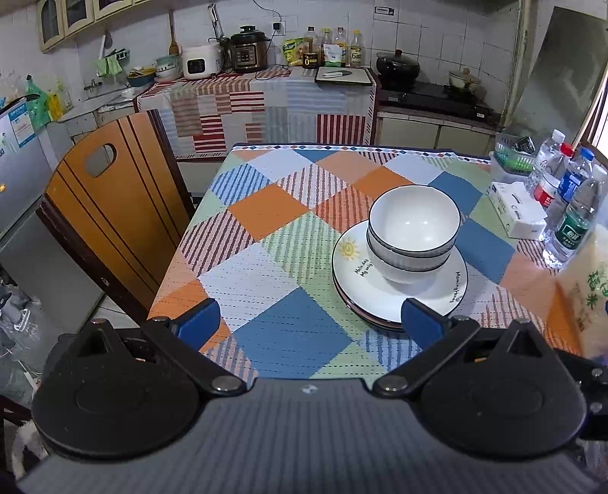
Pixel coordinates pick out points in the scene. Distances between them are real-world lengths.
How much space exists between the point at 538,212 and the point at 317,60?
1425 mm

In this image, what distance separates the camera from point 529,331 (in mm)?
76

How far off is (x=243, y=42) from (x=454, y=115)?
1.23 meters

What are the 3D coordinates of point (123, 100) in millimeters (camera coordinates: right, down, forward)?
(-1116, -811, 1314)

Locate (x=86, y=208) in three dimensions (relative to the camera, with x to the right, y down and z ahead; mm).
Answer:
(-442, -52, 440)

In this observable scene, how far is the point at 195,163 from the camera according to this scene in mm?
1601

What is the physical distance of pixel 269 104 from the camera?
1.33 meters

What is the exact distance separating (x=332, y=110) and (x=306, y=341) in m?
1.25

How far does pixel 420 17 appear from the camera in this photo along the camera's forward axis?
1.23 metres

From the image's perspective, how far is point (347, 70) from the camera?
1350mm

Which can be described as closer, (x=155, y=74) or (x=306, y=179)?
(x=306, y=179)

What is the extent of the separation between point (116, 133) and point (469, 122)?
1583 mm

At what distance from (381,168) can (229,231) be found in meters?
0.39

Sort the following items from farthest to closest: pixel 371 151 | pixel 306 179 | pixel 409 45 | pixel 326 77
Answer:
pixel 409 45, pixel 326 77, pixel 371 151, pixel 306 179

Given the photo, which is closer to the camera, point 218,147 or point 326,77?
point 326,77

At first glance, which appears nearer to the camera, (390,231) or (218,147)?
(390,231)

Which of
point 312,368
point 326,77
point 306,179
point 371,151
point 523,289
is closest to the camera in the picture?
point 312,368

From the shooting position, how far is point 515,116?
929mm

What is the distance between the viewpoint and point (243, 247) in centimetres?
48.3

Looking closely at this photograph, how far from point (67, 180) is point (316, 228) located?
500mm

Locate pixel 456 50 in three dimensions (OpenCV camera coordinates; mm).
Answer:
(945, -1166, 1330)

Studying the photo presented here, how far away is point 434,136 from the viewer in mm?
1365

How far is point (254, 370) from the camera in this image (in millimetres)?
328
